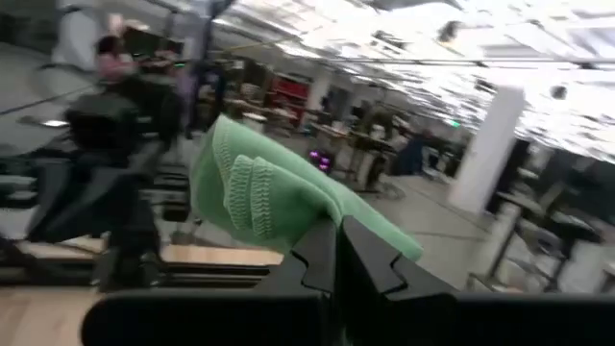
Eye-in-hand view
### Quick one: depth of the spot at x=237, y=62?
The distance between the lens and the spot at x=237, y=62 is 541.8 centimetres.

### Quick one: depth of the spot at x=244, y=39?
The distance between the lens and the spot at x=244, y=39 is 531.7 centimetres.

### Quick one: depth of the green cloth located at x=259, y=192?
The distance between the lens and the green cloth located at x=259, y=192 is 10.7 centimetres.

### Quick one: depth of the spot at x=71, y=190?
The distance between the lens and the spot at x=71, y=190 is 26.9 centimetres.

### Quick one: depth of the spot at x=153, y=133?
The distance between the lens and the spot at x=153, y=133 is 36.3 centimetres.

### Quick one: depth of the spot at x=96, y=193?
The distance between the lens and the spot at x=96, y=193 is 26.5 centimetres.

